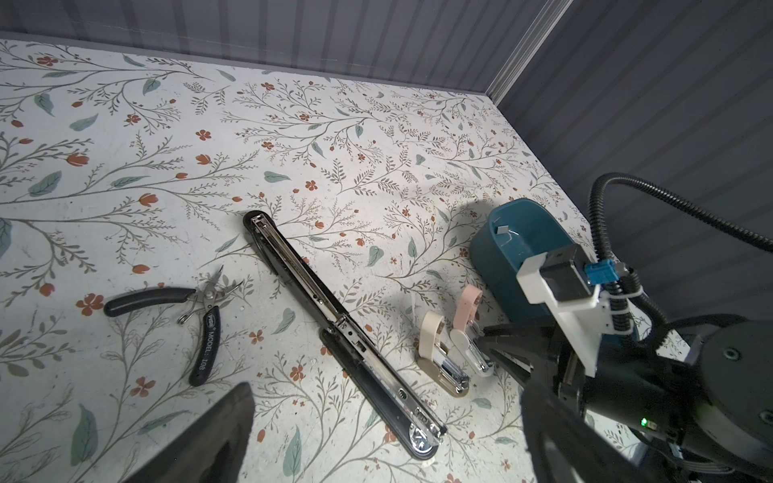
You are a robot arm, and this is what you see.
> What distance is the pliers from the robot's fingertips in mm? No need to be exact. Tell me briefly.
About 244 millimeters.
